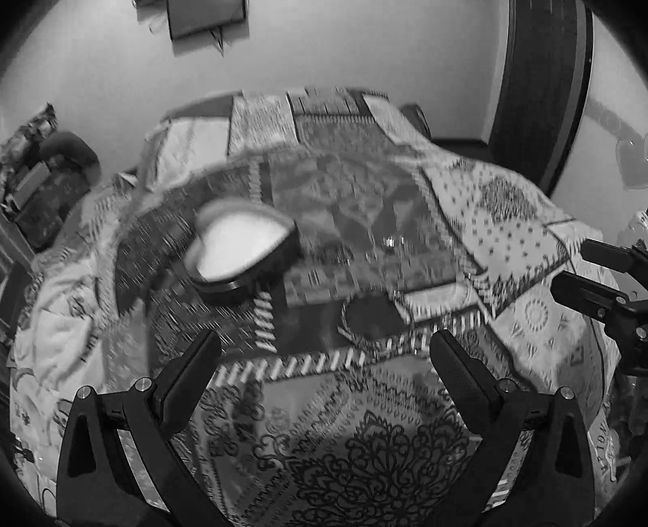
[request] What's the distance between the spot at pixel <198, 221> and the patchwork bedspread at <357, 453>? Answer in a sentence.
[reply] A straight line from the spot at pixel <198, 221> to the patchwork bedspread at <357, 453> would be 224 mm long.
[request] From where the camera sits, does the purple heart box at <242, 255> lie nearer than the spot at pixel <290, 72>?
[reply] Yes.
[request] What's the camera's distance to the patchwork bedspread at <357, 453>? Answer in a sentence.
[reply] The distance from the camera to the patchwork bedspread at <357, 453> is 113 mm.
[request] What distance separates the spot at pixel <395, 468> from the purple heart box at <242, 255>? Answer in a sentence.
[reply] The spot at pixel <395, 468> and the purple heart box at <242, 255> are 191 mm apart.
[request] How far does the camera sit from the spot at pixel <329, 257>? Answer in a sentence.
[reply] The picture puts the spot at pixel <329, 257> at a depth of 227 mm.
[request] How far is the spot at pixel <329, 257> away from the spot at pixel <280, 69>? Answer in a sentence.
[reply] The estimated distance from the spot at pixel <280, 69> to the spot at pixel <329, 257> is 1360 mm.
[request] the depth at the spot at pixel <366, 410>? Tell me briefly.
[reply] The spot at pixel <366, 410> sits 133 mm from the camera.
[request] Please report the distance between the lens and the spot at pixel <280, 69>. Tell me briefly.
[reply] The depth of the spot at pixel <280, 69> is 1057 mm.
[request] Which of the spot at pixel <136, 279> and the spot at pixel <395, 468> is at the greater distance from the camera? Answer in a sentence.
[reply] In this photo, of the spot at pixel <136, 279> and the spot at pixel <395, 468>, the more distant one is the spot at pixel <136, 279>.
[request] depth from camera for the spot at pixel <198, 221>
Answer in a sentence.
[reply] Along the camera's viewing axis, the spot at pixel <198, 221> is 210 mm out.
